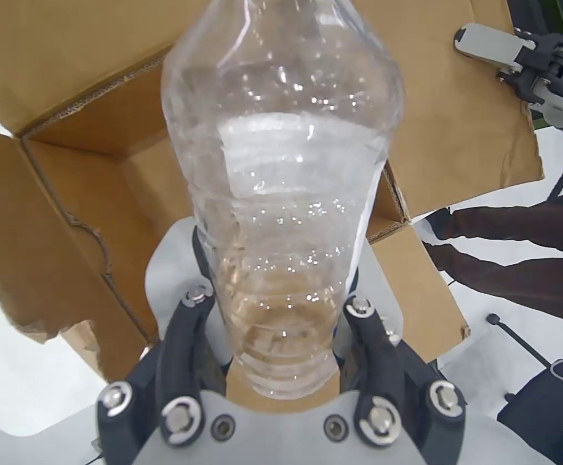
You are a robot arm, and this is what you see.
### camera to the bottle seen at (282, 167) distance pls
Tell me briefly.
Depth: 2.8 in.

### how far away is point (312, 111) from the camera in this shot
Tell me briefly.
Somewhere near 2.6 in.

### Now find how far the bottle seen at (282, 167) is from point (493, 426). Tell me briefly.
About 21.7 in.

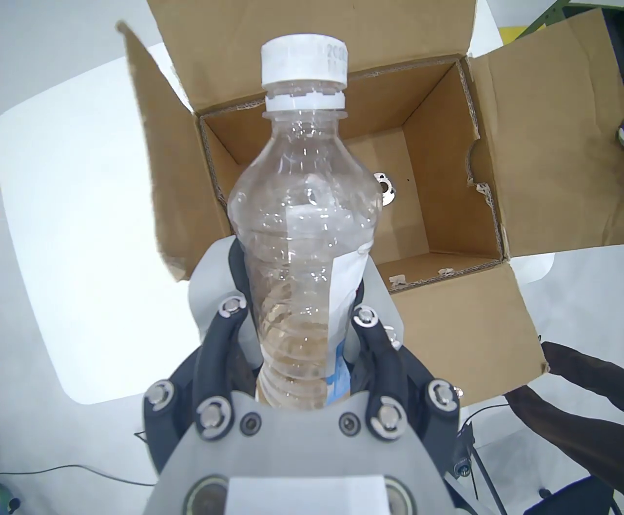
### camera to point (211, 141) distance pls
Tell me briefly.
Depth: 10.2 in.

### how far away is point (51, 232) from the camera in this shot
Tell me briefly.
Somewhere near 15.6 in.

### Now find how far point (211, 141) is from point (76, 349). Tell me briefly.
About 18.5 in.

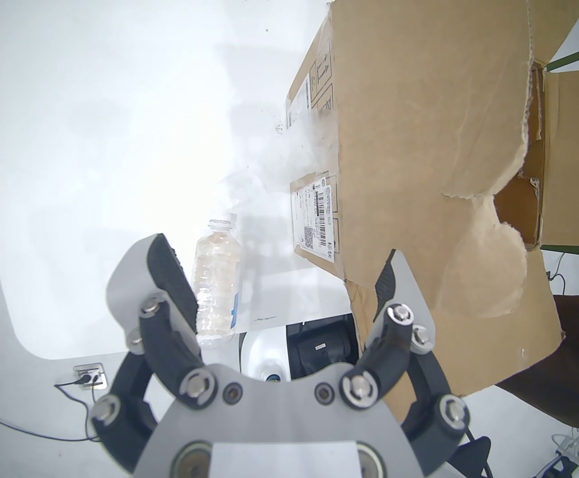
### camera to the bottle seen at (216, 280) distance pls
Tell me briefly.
Depth: 11.7 in.

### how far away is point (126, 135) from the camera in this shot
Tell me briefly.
Somewhere near 10.8 in.

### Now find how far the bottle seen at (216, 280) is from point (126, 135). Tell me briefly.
About 8.9 in.

